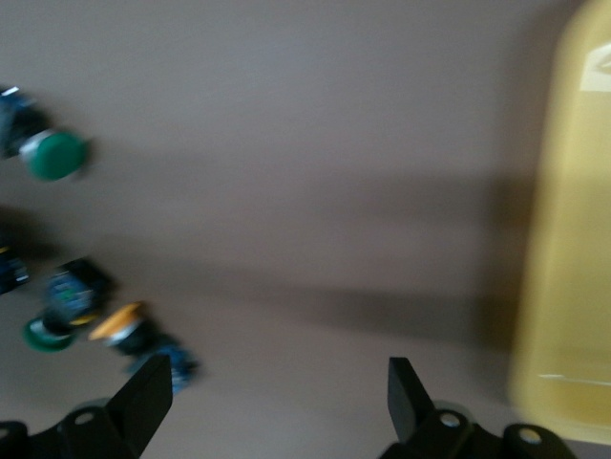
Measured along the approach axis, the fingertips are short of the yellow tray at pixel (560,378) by 8 cm.
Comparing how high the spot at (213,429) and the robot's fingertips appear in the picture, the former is lower.
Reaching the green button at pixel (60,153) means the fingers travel 17 cm to the left, 10 cm up and 12 cm forward.
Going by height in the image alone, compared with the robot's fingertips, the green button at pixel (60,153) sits higher.
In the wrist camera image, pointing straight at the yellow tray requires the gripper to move down.
